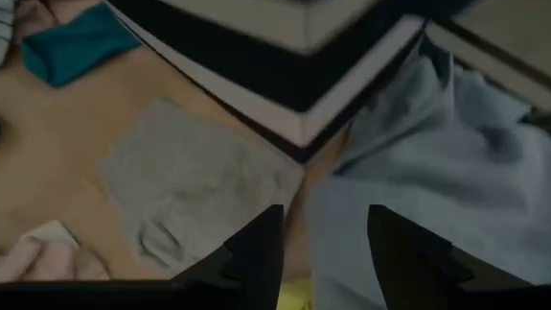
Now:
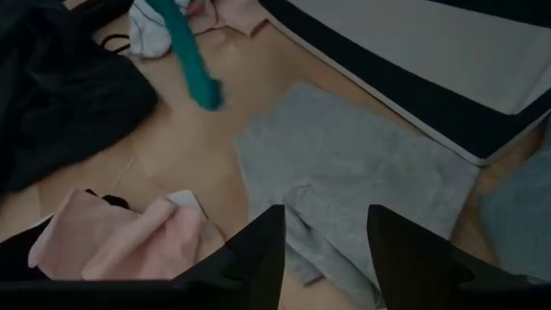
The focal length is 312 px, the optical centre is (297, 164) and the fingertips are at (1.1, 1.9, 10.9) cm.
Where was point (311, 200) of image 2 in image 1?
[175, 216]
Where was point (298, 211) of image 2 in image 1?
[166, 227]
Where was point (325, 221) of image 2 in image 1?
[186, 235]
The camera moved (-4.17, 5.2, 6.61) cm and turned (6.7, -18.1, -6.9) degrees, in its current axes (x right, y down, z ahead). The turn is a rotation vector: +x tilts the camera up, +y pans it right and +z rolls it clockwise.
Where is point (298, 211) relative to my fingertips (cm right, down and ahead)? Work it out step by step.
In image 1: (166, 227)
Lens distortion: small
With the camera's turn undone = (166, 227) rotated by (-6.7, 18.1, 6.9) degrees = (261, 250)
Shift in y = 250 − 211 = 39 px
Pixels from centre = 250 − 164 = 86 px
Depth = (focal length × move down − pixels from centre × move ahead) / shift = (312 × 5.2 − 86 × 6.61) / 39 = (1622.4 − 568.46) / 39 = 1053.94 / 39 = 27.0 cm
Right of the camera = (x − centre x) × depth / focal length = (298 − 297) × 27.0 / 312 = 0.1 cm
Down from the camera = (y − centre y) × depth / focal length = (211 − 164) × 27.0 / 312 = 4.1 cm
Offset = (right, down, depth) − fingertips = (0.1, 4.1, 27.0) − (1.1, 1.9, 10.9) = (-1.0, 2.2, 16.1) cm
Between the fingers? no
